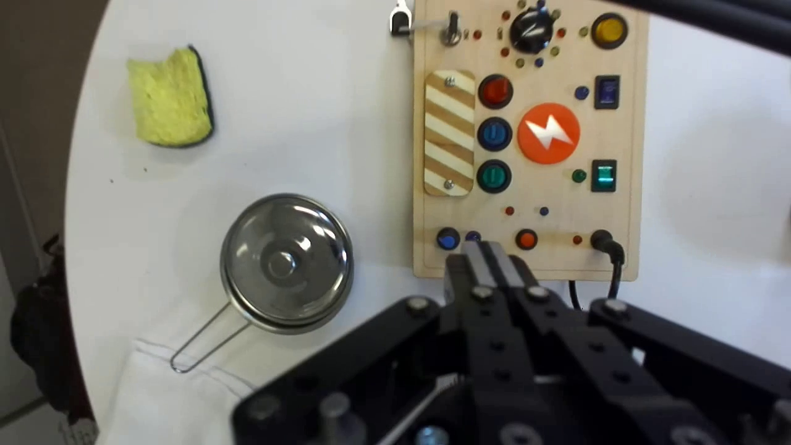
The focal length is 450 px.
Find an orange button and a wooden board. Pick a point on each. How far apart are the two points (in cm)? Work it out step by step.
Orange button: at (526, 239), depth: about 30.5 cm
Wooden board: at (522, 176), depth: about 30.4 cm
Offset in the image plane: about 4.2 cm
Depth offset = 30.5 - 30.4 = 0.1 cm
Straight-line distance = sqrt(offset in the image plane^2 + depth offset^2) = sqrt(4.2^2 + 0.1^2) = 4.2 cm
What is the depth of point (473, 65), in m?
0.30
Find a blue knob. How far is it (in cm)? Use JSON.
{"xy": [448, 239], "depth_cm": 29.6}
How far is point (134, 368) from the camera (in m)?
0.37
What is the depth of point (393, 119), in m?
0.34
